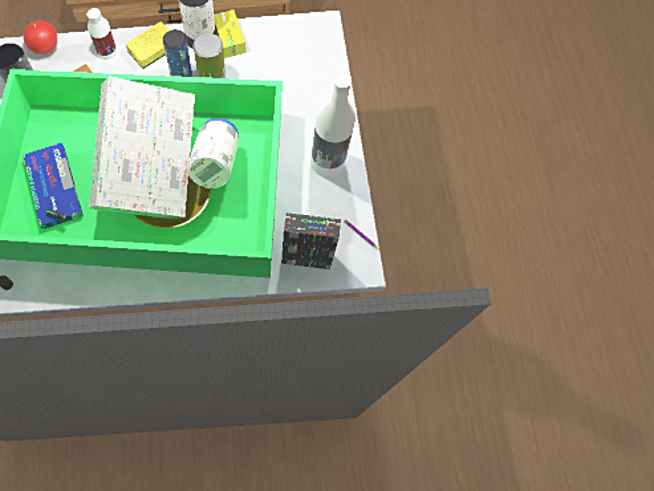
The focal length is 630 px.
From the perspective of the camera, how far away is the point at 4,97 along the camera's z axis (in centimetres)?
125.9

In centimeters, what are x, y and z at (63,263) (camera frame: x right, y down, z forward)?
(-55.0, 3.9, 126.3)

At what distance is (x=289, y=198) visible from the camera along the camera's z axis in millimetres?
1366

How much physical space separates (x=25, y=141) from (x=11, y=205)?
0.161 metres

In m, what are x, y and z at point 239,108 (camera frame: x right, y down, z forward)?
(-0.197, -0.311, 1.405)

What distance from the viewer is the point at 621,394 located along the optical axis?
6.663 ft

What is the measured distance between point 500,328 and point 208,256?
1.173 meters

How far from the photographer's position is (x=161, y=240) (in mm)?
1300

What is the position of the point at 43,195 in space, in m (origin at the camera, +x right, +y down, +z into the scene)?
(-0.609, -0.106, 1.286)

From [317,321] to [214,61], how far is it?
790mm

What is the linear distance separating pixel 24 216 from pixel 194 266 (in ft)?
1.321

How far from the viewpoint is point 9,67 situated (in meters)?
1.301

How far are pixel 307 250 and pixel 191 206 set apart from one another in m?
0.285

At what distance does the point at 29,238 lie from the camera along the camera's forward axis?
1153 mm

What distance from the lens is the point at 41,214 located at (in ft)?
4.170

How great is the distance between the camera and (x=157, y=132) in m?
1.238

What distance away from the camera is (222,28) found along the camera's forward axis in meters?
1.465
